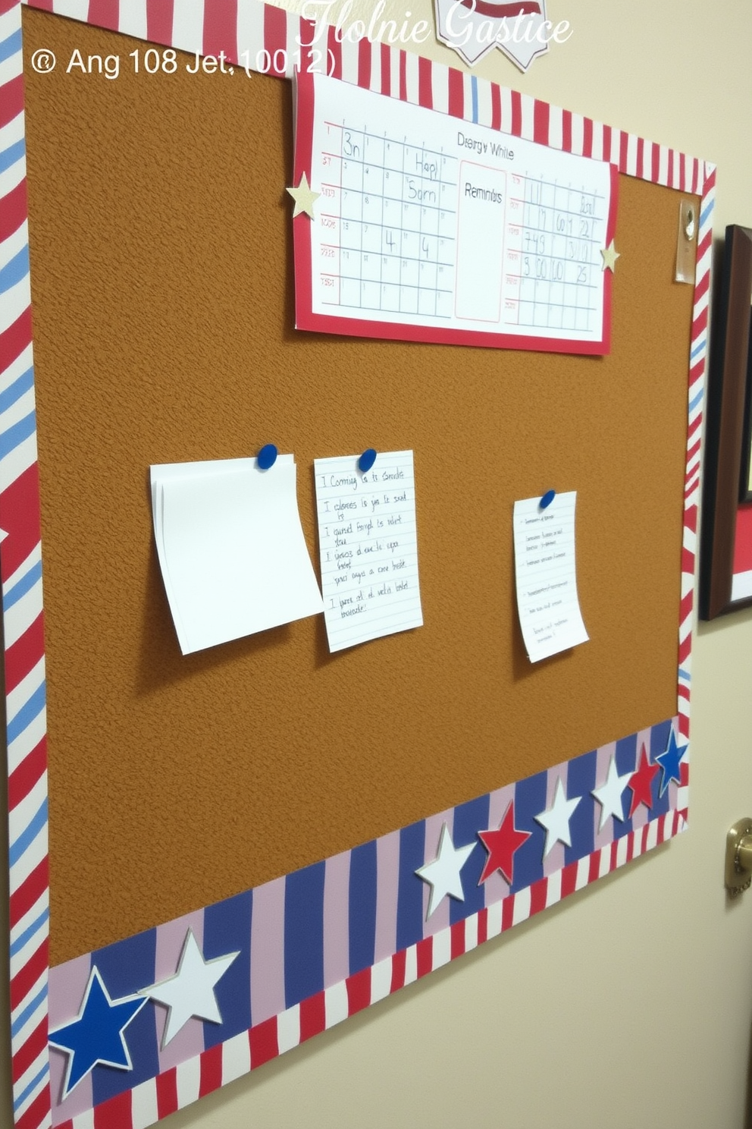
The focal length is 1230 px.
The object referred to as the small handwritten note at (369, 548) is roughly 15.0 cm long.
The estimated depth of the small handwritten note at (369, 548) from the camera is 99.3 cm.
